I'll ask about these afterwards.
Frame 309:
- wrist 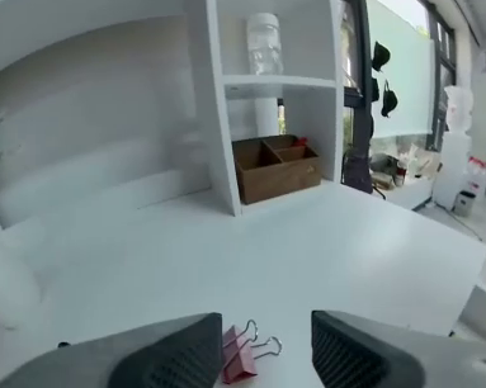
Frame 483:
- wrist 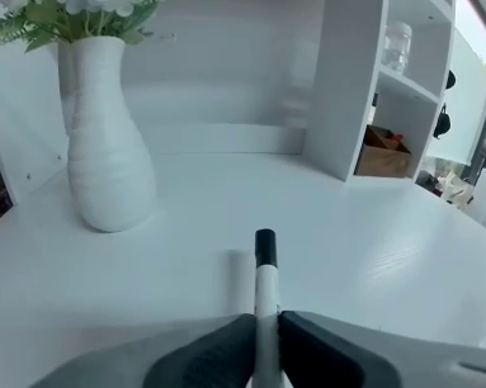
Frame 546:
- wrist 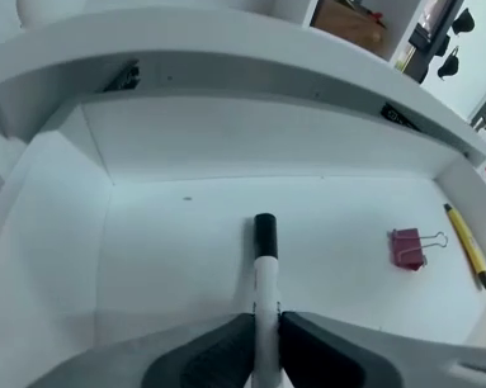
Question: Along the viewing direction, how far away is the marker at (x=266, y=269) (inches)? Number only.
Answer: 4.7

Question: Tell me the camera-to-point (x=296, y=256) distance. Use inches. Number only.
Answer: 5.5

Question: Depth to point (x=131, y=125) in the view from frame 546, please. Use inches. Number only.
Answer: 5.0

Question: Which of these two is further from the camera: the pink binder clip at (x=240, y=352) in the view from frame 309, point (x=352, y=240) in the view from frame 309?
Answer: point (x=352, y=240) in the view from frame 309

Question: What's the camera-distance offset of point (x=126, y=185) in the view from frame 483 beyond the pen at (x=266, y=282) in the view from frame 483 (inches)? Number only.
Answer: 3.1

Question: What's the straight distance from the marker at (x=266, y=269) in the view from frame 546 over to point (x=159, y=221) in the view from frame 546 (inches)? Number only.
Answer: 3.5

